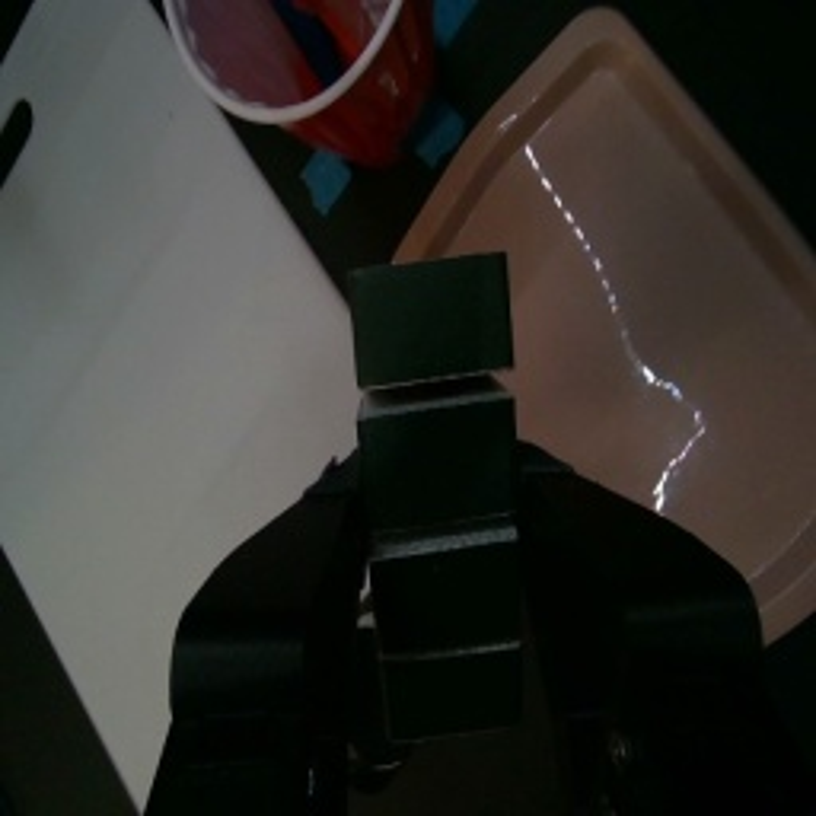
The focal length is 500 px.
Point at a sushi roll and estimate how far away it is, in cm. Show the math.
Position in the image: (431, 336)
Edges: (355, 330), (507, 312)
Span in pixels = √((507 - 355)² + (330 - 312)²) = 153 px
True span ≈ 3.6 cm
Distance = focal length · true span / span in pixels = 500 · 3.6 / 153 = 11.8 cm
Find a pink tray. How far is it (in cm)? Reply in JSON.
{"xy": [635, 227], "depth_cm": 24.4}
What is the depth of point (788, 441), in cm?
22.8
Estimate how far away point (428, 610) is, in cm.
12.0
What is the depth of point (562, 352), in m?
0.25
